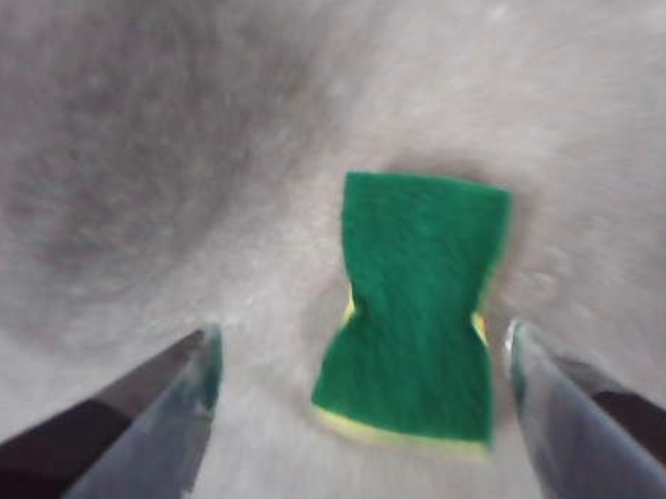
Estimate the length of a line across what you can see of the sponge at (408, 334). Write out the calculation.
Actual size: about 10.0 cm
Endpoints: (399, 438), (423, 175)
Apparent size = sqrt((423 - 399)^2 + (438 - 175)^2) = 264 px
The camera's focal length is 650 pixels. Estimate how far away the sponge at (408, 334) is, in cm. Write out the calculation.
Distance = focal length * actual size / apparent size = 650 * 10.0 / 264 = 24.6 cm
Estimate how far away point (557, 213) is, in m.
0.284
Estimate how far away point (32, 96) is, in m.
0.327
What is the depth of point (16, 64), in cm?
33.3
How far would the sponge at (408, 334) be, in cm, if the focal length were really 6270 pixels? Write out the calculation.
Distance = focal length * actual size / apparent size = 6270 * 10.0 / 264 = 237.5 cm
